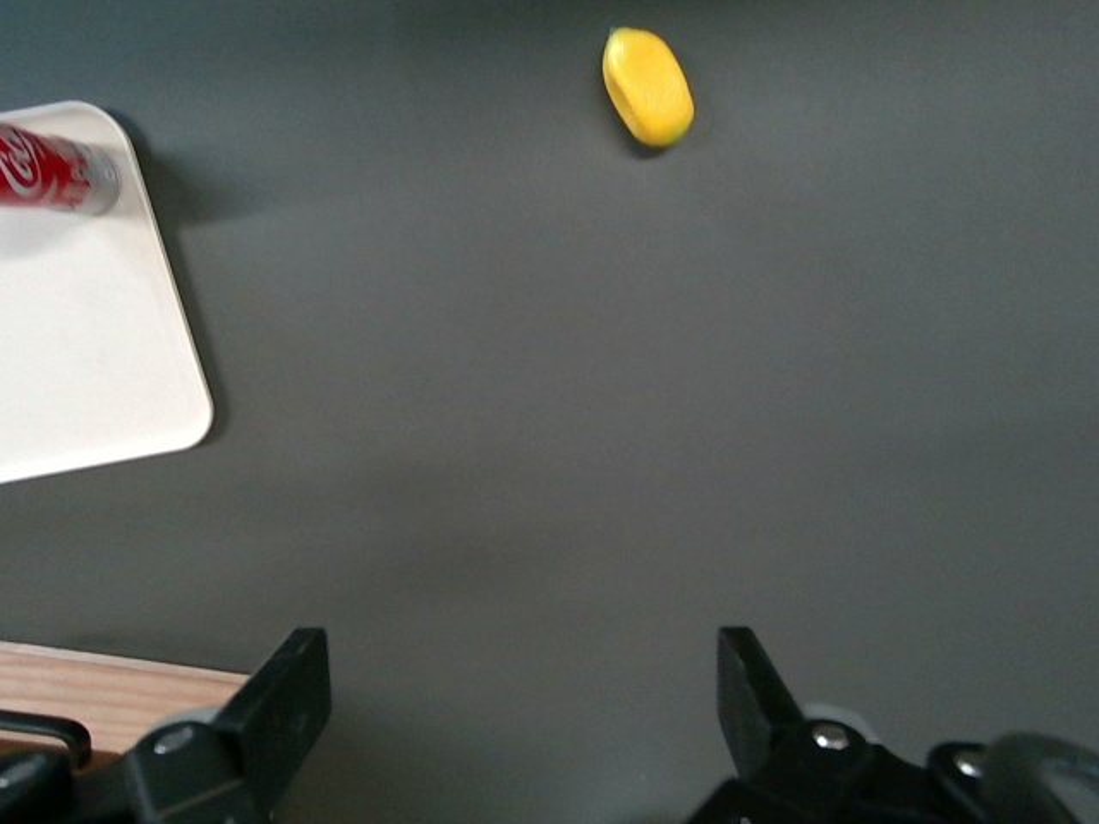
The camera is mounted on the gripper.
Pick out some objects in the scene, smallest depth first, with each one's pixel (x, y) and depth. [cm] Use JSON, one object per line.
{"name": "red soda can", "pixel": [54, 172], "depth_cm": 41.9}
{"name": "yellow mango", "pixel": [644, 81], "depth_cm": 45.7}
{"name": "white tray", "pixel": [98, 361], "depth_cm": 51.7}
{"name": "light wooden board", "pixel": [119, 699], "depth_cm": 54.3}

